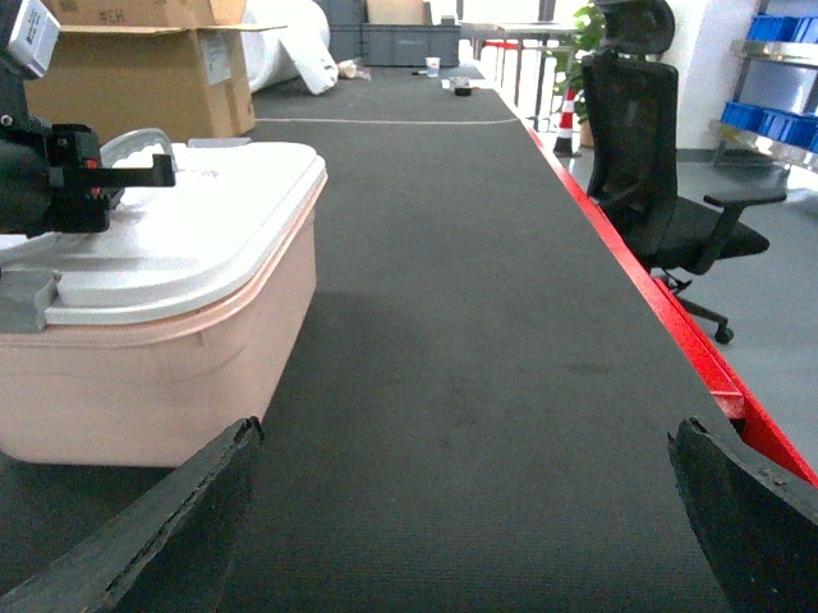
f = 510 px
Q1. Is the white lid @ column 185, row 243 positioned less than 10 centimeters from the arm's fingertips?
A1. no

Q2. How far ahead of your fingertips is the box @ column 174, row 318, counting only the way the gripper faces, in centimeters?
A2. 15.4 centimeters

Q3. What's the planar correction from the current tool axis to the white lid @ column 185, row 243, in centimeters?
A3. left by 15.7 centimeters, down by 4.8 centimeters

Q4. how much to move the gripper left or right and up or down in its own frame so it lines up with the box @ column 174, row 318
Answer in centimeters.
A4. left by 13.9 centimeters, down by 6.4 centimeters

